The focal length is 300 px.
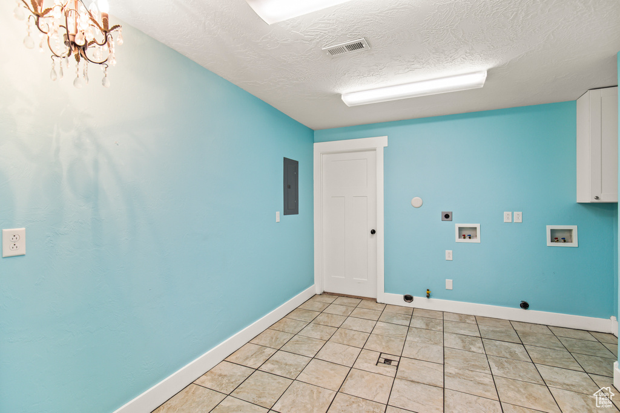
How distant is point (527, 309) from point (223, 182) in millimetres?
3388

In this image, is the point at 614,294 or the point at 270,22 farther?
the point at 614,294

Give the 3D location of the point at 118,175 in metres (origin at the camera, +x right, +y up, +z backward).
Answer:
(-1.09, 0.18, -1.69)

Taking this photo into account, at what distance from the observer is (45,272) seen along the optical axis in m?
1.38

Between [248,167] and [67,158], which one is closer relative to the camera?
[67,158]

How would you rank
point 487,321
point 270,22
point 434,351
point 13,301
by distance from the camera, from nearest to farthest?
1. point 13,301
2. point 270,22
3. point 434,351
4. point 487,321

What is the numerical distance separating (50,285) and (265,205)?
6.09 feet

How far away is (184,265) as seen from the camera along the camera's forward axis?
2104mm

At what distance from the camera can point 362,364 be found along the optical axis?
2.36 meters

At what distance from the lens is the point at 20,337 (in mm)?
1297

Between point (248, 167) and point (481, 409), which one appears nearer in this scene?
point (481, 409)

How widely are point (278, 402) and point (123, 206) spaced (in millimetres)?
1553

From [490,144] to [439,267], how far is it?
4.97ft

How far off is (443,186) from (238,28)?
2.79m

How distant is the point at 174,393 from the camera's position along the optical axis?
2006mm

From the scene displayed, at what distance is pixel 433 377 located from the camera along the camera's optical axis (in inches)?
86.3

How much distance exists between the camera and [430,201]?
3578 millimetres

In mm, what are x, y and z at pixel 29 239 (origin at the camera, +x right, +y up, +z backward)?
(-1254, -149, -1334)

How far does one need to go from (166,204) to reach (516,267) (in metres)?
3.51

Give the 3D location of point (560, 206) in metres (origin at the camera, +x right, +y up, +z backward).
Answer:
(2.59, 0.00, -3.08)

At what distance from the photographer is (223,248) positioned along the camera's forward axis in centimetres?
246

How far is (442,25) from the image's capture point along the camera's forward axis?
1.75 metres

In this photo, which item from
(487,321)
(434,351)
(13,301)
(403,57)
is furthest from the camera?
(487,321)
